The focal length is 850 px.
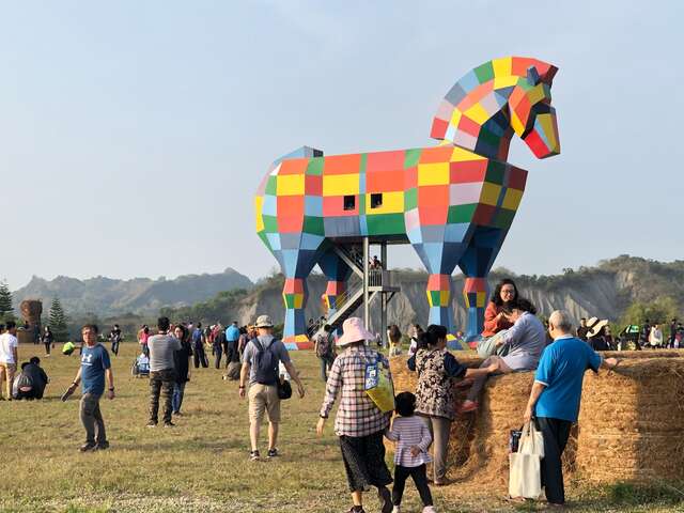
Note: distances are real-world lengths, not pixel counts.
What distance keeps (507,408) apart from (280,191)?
26372mm

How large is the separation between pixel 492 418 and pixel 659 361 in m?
1.88

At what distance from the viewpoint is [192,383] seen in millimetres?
22219

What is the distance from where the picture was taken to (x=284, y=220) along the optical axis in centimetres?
3481

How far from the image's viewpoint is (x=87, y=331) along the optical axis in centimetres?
1159

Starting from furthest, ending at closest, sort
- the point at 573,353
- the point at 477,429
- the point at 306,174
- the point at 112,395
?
the point at 306,174
the point at 112,395
the point at 477,429
the point at 573,353

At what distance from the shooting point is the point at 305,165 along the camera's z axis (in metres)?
34.7

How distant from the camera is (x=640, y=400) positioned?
8094 millimetres

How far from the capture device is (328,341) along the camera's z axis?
19.9 meters

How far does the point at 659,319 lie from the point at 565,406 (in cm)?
5440

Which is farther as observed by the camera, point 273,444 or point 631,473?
point 273,444

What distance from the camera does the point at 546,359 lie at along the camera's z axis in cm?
784

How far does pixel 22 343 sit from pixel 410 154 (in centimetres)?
2758

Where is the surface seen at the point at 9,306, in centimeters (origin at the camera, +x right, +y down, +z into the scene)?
(-2570, 384, 6531)

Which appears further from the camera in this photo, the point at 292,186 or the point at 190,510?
the point at 292,186

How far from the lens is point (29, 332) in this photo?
5025cm

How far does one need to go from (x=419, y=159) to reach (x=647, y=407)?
81.5ft

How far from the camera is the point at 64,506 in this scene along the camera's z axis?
8.07m

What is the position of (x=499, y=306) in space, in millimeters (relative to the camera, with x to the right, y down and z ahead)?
(1749, 552, 9391)

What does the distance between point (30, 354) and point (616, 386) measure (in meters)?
32.7

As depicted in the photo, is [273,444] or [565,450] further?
[273,444]

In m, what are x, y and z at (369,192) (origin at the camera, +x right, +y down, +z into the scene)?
(1.07, -2.51, 33.38)

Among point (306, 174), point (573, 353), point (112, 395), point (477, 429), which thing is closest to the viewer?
point (573, 353)
